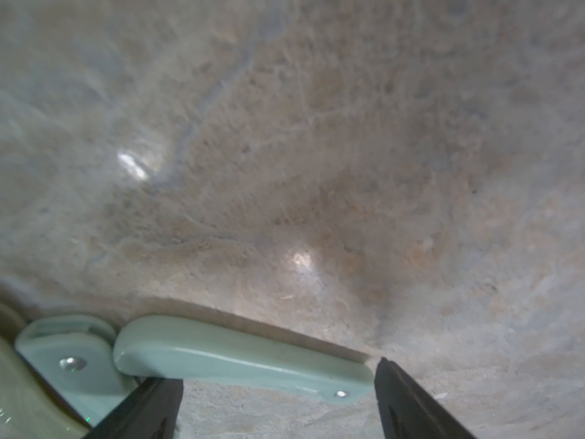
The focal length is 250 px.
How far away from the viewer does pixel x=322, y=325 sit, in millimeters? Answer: Its depth is about 86 mm.
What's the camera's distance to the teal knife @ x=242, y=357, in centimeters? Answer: It's roughly 7.4 cm from the lens.
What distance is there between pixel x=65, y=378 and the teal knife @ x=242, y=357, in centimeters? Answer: 5.3 cm
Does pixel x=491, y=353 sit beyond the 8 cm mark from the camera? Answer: yes
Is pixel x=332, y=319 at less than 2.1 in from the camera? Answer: no
